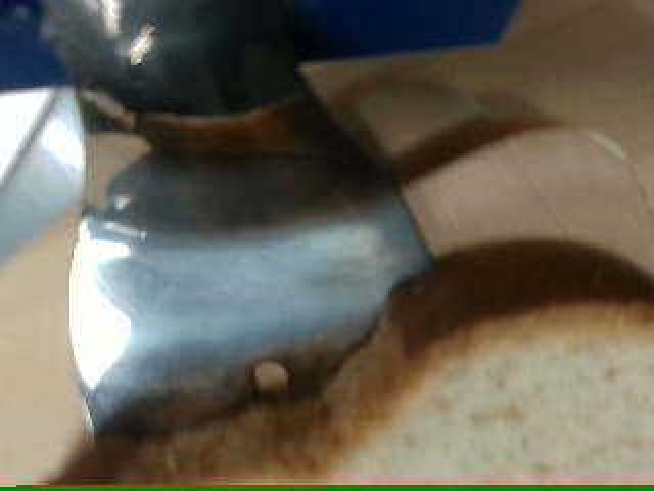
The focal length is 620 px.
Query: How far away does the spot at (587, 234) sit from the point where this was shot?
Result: Approx. 7.4 centimetres
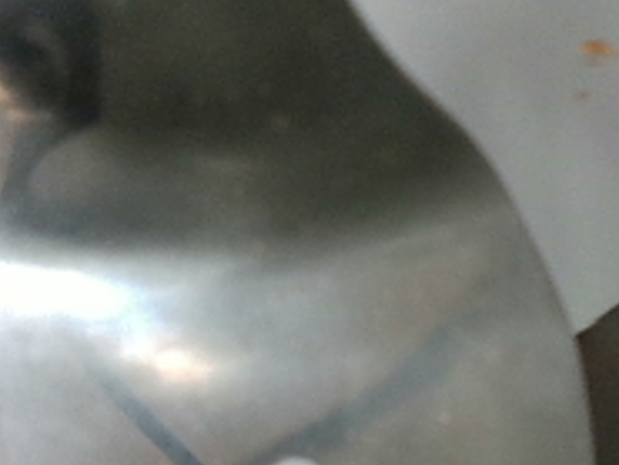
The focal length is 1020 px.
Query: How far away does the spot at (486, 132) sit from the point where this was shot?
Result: Approx. 16.7 centimetres
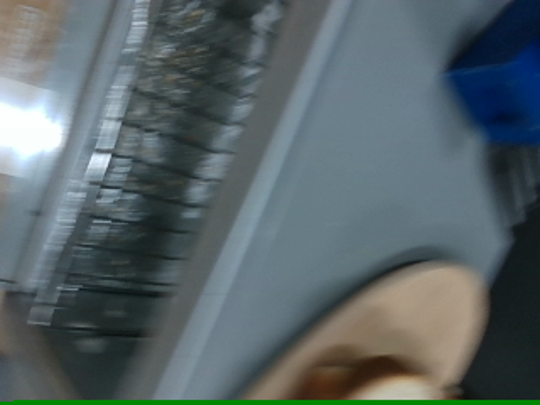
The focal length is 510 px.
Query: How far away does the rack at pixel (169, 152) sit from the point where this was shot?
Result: Approx. 36.1 centimetres
